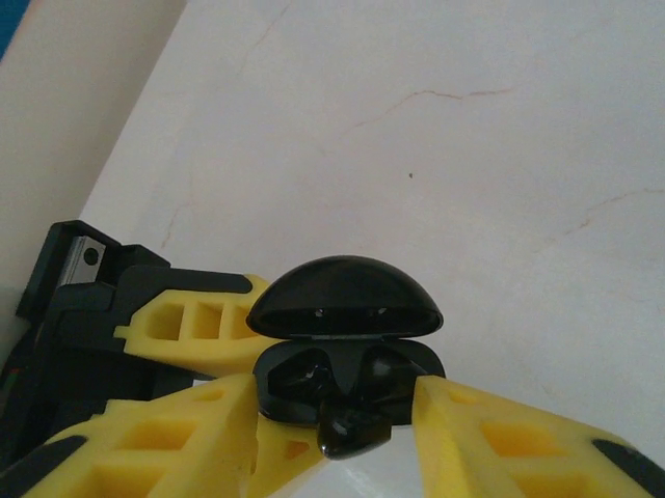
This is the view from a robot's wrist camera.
- Robot, how far are your fingertips from the lid? Roughly is fine.
- about 2 centimeters
